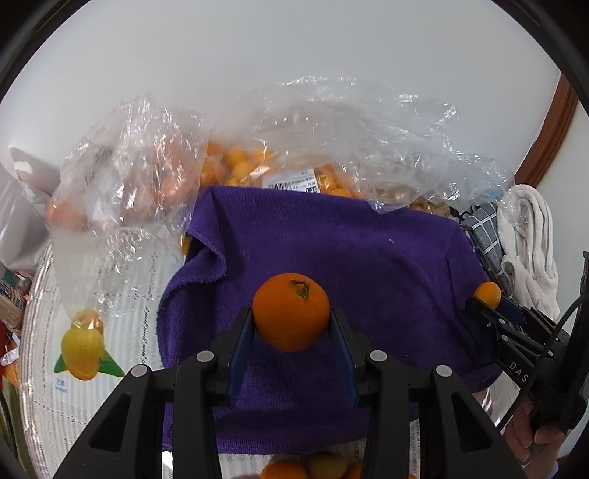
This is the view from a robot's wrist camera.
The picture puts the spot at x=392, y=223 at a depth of 241mm.
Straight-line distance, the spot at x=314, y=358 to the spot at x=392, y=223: 173mm.
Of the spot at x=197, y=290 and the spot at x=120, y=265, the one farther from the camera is the spot at x=120, y=265.
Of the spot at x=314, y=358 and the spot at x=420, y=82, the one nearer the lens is the spot at x=314, y=358.
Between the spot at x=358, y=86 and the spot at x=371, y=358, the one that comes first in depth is the spot at x=371, y=358.
